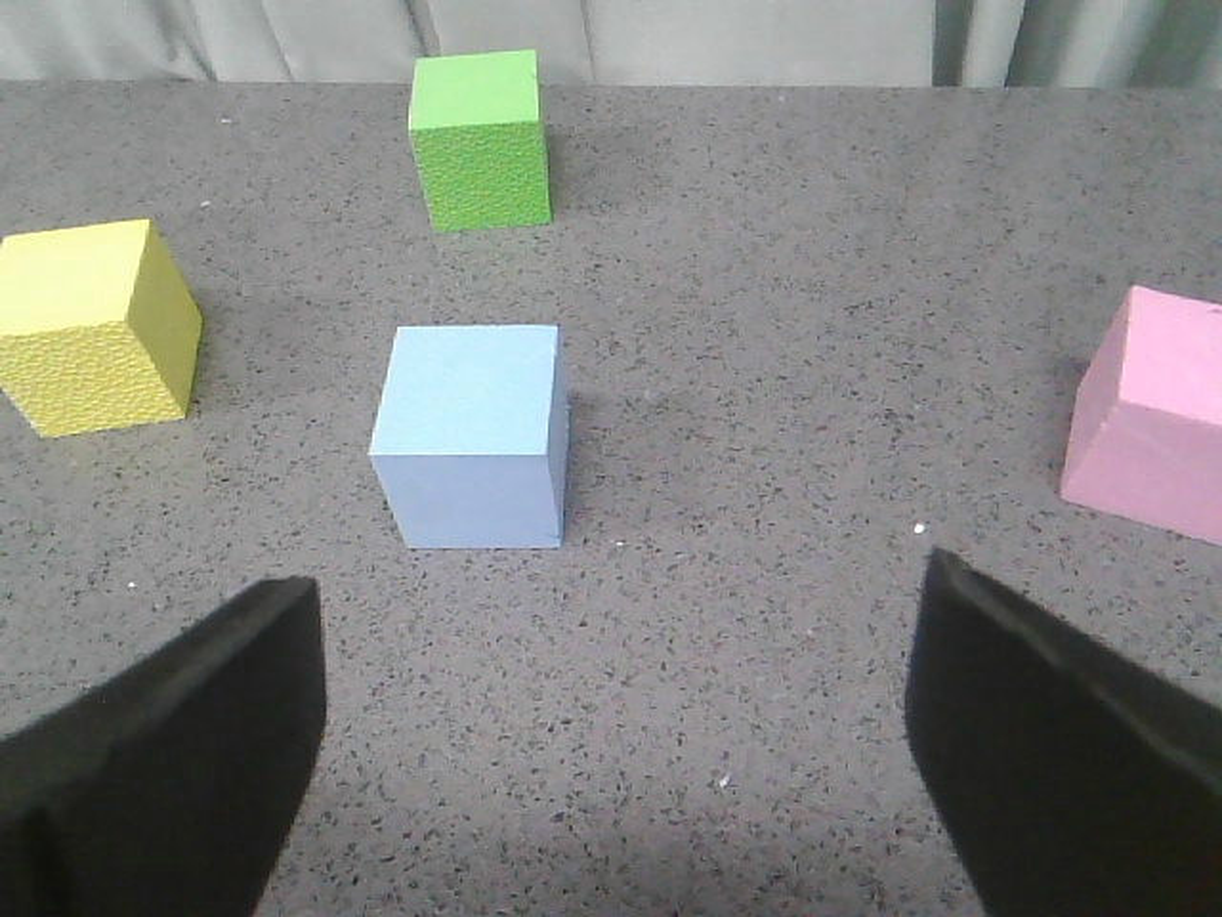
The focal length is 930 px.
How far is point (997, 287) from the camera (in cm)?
43.5
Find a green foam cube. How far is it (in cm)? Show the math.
Position in the image: (472, 119)
Opposite edges: (471, 54), (484, 225)
Size in pixels = sqrt((484 - 471)^2 + (225 - 54)^2) = 171 px
Real size ≈ 8.4 cm
Distance from the camera = focal length * real size / size in pixels = 930 * 8.4 / 171 = 45.7 cm
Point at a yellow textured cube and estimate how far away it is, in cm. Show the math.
Position in the image: (100, 314)
Opposite edges: (85, 228), (110, 427)
Size in pixels = sqrt((110 - 85)^2 + (427 - 228)^2) = 201 px
Real size ≈ 8.3 cm
Distance from the camera = focal length * real size / size in pixels = 930 * 8.3 / 201 = 38.4 cm
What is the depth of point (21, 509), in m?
0.38
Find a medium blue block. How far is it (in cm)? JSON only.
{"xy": [468, 449], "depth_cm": 31.2}
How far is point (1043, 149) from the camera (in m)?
0.50
